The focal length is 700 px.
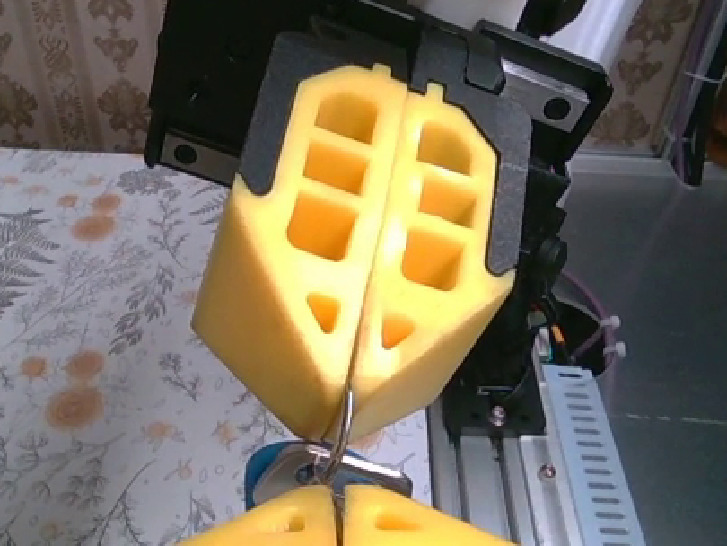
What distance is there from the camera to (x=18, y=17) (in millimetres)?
723

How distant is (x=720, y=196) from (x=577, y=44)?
407 mm

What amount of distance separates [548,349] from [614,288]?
11.0cm

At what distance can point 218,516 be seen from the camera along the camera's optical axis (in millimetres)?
439

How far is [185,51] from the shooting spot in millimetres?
151

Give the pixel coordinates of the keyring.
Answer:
(347, 422)

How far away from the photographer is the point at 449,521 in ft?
0.26

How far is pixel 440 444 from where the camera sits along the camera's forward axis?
49.5 centimetres

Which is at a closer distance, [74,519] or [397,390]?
[397,390]

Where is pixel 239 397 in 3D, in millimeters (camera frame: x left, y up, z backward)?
(91, -92, -512)

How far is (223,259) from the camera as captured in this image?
0.370ft

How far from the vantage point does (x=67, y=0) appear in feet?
2.33

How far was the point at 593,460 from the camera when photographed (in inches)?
19.38

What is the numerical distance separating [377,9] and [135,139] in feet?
2.42

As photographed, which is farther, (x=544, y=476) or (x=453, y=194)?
(x=544, y=476)

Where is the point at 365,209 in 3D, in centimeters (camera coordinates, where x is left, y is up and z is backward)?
(0.0, 1.0, -11.5)

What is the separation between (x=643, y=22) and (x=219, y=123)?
2.226 feet

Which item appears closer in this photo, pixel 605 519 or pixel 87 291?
pixel 605 519
